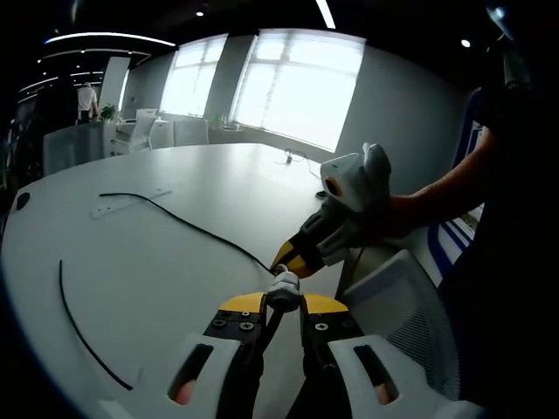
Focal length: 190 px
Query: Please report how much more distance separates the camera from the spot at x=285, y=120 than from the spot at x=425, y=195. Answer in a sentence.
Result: The gap is 231.9 centimeters.
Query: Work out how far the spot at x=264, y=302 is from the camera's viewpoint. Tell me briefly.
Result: About 9.7 centimeters from the camera.
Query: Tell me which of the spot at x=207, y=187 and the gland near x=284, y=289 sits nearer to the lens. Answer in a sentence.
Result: The gland near x=284, y=289 sits closer.
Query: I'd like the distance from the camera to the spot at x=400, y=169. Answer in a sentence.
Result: That's 192.4 centimeters.
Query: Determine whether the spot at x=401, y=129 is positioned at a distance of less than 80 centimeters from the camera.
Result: No
